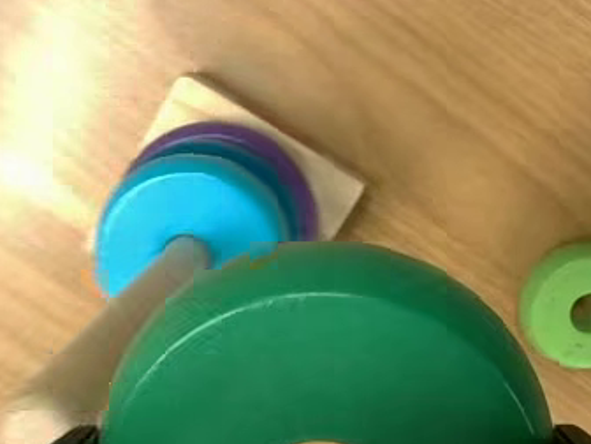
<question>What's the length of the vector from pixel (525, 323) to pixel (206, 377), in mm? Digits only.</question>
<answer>231</answer>
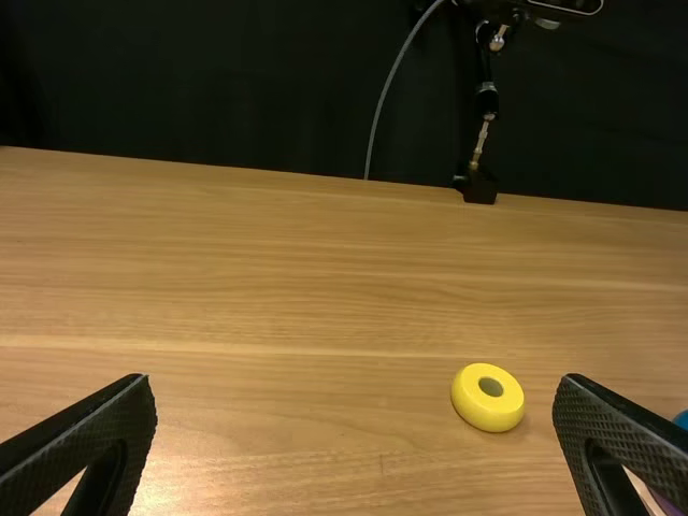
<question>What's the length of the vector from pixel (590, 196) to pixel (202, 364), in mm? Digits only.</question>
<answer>728</answer>
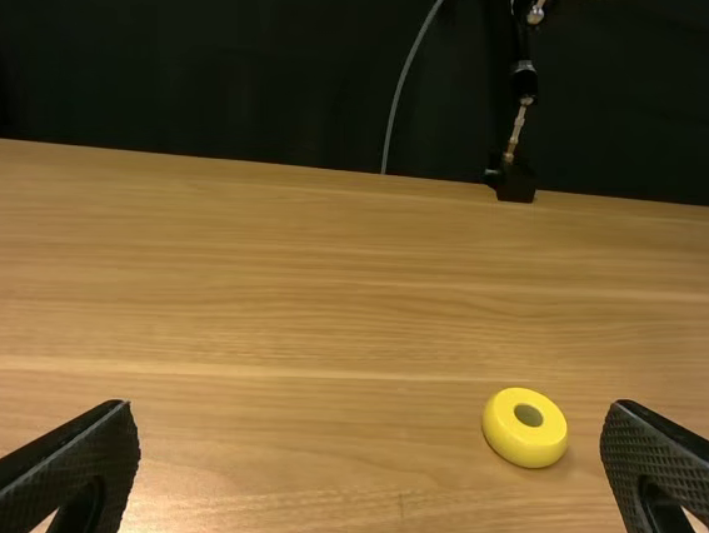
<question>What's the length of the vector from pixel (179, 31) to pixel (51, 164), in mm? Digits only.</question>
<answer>209</answer>
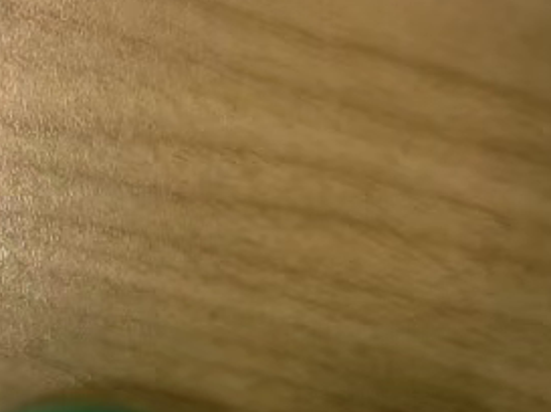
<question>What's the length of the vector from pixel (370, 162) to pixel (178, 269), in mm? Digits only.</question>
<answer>27</answer>
